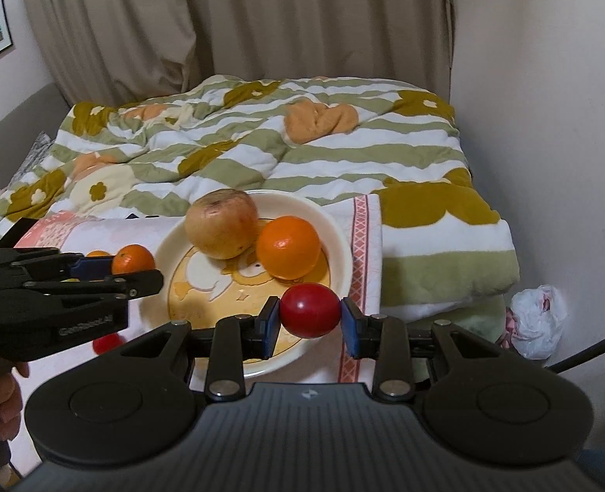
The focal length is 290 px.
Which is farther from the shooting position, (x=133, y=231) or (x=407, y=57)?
(x=407, y=57)

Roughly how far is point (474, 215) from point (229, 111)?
2.951 feet

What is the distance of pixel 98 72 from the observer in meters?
1.08

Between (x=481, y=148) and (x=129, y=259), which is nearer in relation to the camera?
(x=129, y=259)

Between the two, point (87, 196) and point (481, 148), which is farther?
point (481, 148)

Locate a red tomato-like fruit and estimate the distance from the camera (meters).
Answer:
(310,310), 0.131 meters

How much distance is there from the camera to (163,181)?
0.74m

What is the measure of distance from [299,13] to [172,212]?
101.8cm

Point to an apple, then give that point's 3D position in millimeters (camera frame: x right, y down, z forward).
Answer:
(222,222), at (-70, -20, 248)

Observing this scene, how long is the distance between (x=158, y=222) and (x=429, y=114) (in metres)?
0.80

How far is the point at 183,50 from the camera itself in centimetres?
98.6

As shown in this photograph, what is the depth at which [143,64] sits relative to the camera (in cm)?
106.0

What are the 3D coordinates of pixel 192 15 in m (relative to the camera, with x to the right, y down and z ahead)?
(-0.501, -1.020, 0.927)

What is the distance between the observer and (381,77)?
45.55 inches

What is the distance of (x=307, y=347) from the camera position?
19.7 centimetres

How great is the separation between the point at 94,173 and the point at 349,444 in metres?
1.03

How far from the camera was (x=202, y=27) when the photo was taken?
982 mm

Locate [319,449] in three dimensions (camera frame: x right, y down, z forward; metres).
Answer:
(0.003, 0.035, 0.041)

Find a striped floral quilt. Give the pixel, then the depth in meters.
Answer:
(289, 151), 0.753 meters

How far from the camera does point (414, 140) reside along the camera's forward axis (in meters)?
0.68
